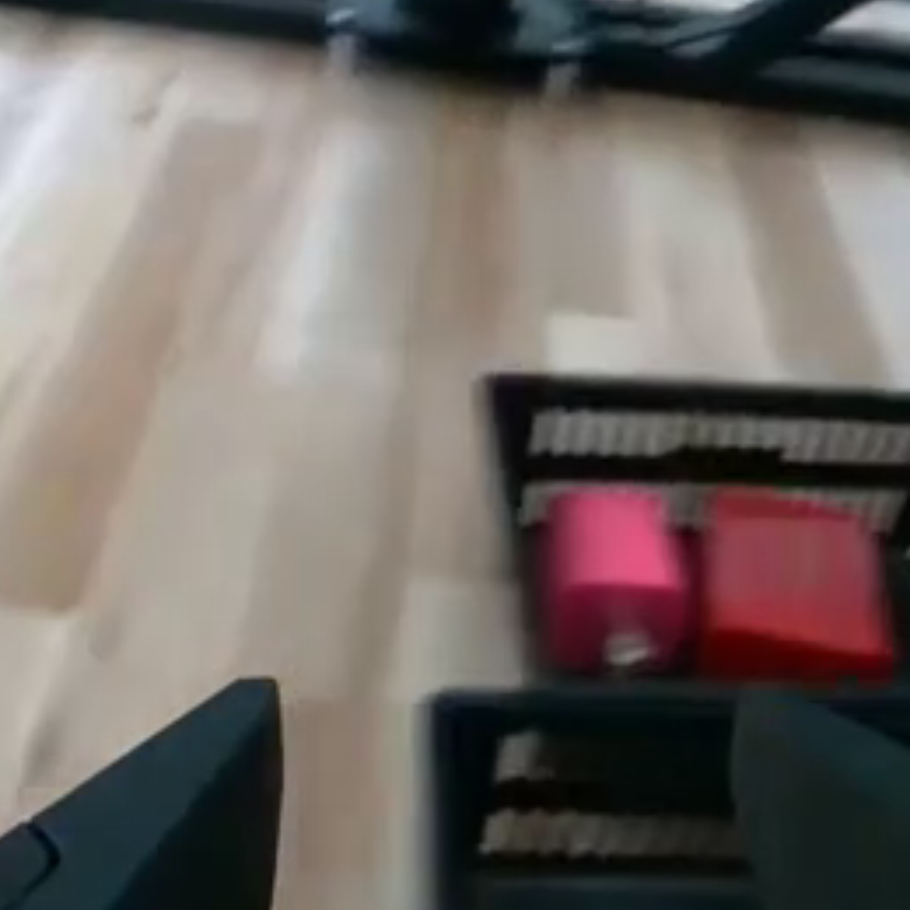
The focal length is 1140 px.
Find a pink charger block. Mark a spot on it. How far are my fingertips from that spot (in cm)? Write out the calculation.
Where the fingertips would meet: at (521, 757), depth ≈ 11.0 cm
Pink charger block: at (614, 572), depth ≈ 29.9 cm
Ahead = object depth - fingertip depth = 29.9 - 11.0 = 18.9 cm
Right of the fingertips ≈ 4.2 cm
Down from the fingertips ≈ -1.6 cm
Total distance = √(ahead² + right² + down²) = √(18.9² + 4.2² + (-1.6)²) = 19.4 cm
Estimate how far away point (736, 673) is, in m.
0.306
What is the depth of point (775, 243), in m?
0.502
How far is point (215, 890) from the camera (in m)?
0.083
